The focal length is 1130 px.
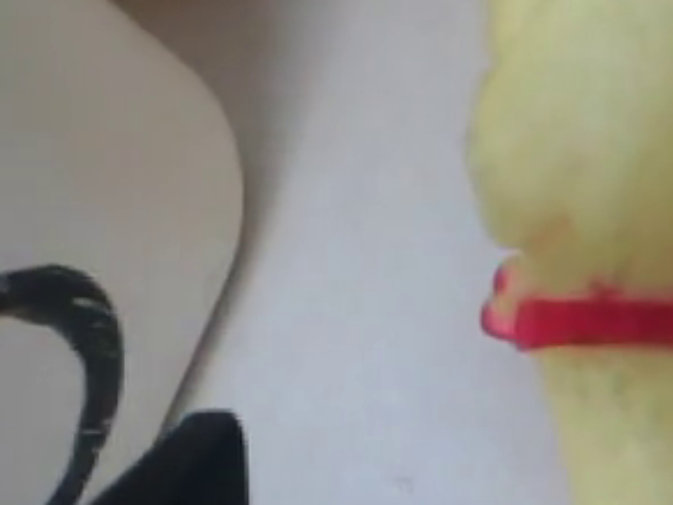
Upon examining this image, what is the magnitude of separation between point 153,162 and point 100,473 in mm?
61

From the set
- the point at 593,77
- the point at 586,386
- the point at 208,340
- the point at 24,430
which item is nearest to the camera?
the point at 593,77

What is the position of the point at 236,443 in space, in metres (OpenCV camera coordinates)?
(-0.010, 0.019, 0.116)

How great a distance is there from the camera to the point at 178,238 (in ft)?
0.76

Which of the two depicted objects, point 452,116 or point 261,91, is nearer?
point 452,116

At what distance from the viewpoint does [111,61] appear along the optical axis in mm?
202

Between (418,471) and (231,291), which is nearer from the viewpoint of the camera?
(418,471)

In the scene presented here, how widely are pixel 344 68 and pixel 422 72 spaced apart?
2.0 cm

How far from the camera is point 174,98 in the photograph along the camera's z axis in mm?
221

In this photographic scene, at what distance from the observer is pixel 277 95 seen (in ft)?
0.88

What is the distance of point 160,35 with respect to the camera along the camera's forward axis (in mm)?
290

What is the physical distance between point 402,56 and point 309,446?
8.8 centimetres

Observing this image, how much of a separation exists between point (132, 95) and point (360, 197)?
2.40 inches

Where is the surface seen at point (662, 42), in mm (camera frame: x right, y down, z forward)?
(46, -29, 154)

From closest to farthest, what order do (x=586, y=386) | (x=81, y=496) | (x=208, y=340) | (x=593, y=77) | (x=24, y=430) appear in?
(x=593, y=77), (x=586, y=386), (x=24, y=430), (x=81, y=496), (x=208, y=340)

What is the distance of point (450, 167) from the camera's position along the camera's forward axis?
0.24 metres

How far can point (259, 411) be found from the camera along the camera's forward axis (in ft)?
0.81

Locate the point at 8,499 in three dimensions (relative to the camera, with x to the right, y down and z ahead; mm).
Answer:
(-56, 42, 208)

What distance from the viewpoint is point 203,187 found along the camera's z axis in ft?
0.77

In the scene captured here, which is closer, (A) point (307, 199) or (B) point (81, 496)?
(B) point (81, 496)

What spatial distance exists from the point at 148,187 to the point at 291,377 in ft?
0.18

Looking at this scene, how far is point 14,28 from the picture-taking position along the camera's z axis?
0.18 metres
